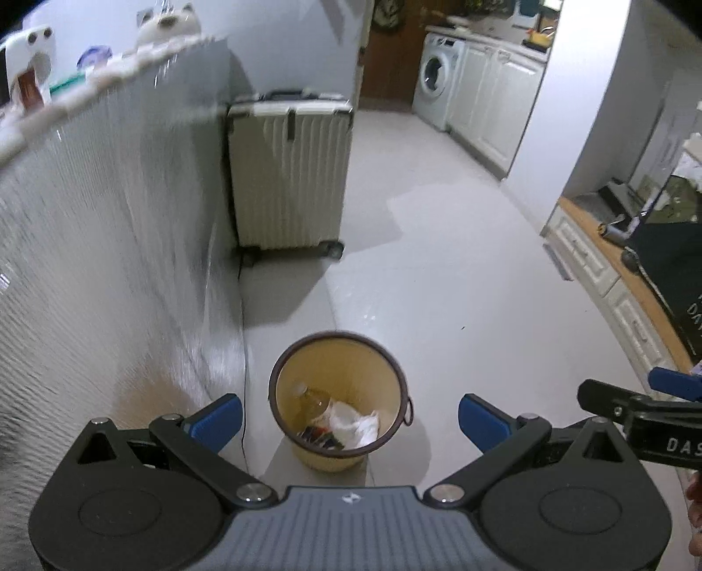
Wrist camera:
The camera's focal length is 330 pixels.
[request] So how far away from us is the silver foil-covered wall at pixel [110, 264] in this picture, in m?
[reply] About 0.173 meters.
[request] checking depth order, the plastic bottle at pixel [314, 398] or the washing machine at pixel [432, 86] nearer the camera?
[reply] The plastic bottle.
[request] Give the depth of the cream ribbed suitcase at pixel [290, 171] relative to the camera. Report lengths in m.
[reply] About 0.854 meters.
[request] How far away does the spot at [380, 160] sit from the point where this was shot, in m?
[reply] About 1.737 meters.
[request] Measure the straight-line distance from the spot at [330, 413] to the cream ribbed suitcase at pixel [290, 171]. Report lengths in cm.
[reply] About 65.7 centimeters.
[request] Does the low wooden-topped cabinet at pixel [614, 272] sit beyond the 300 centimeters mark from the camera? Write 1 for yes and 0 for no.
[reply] 0
